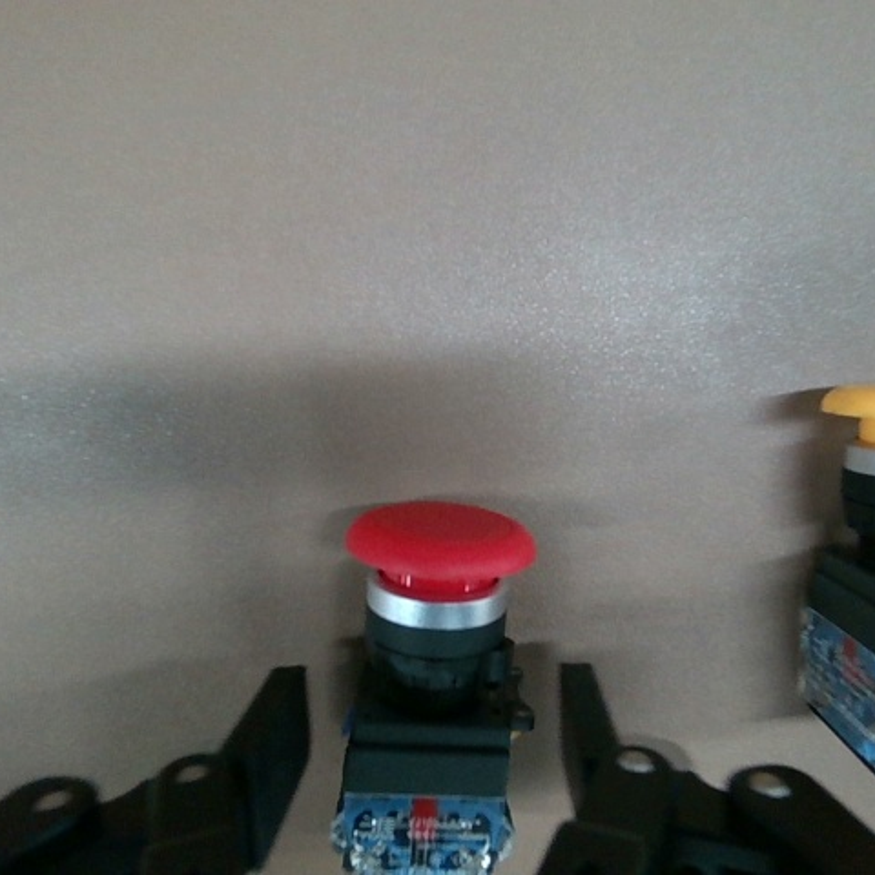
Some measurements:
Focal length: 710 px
Are my finger tips less than 10 millimetres off from the button @ (434, 684)? Answer yes or no. No.
